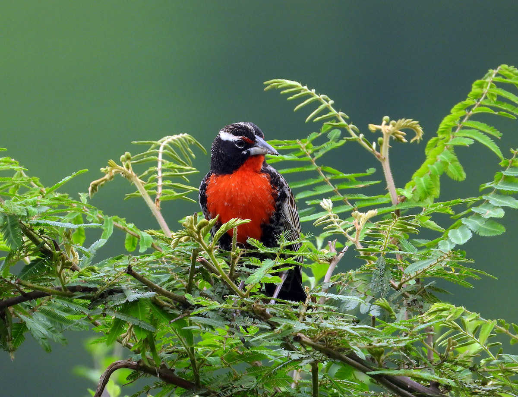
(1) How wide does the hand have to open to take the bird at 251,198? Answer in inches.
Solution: Around 3.4 inches across.
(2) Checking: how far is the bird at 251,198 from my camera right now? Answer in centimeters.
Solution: 76.0 centimeters.
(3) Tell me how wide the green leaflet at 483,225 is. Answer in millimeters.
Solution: Around 13 millimeters across.
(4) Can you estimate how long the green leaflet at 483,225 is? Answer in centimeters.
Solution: It comes to about 3.5 centimeters.
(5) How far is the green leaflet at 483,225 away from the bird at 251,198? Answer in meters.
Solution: Somewhere around 0.236 meters.
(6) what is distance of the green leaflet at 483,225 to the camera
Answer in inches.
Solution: The camera is 24.3 inches from the green leaflet at 483,225.
